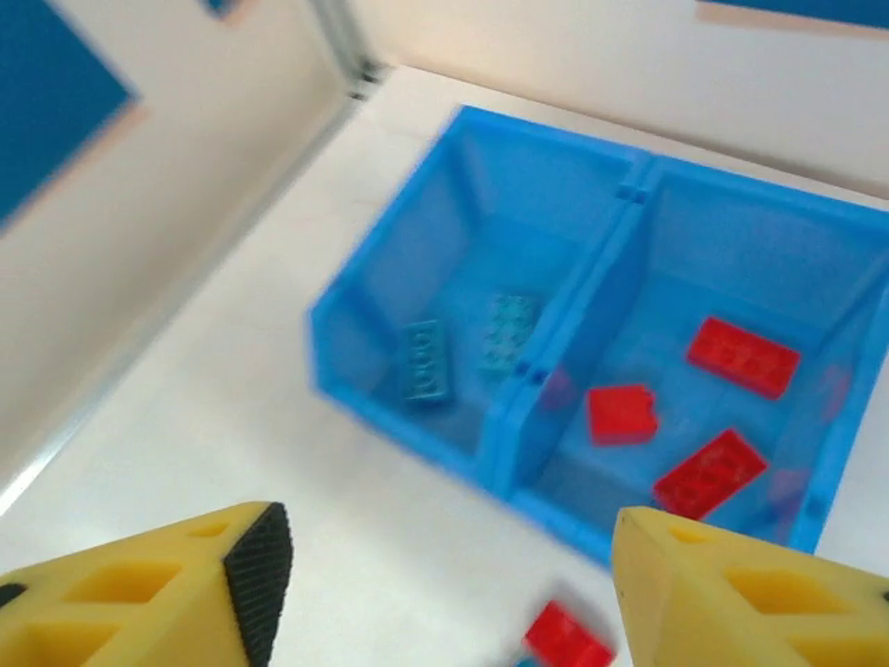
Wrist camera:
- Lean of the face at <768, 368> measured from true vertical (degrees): 84
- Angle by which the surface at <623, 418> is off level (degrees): 1
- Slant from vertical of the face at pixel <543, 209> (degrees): 2
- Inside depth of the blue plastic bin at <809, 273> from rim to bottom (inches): 4
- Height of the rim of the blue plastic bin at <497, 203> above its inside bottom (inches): 4
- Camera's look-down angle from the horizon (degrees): 60
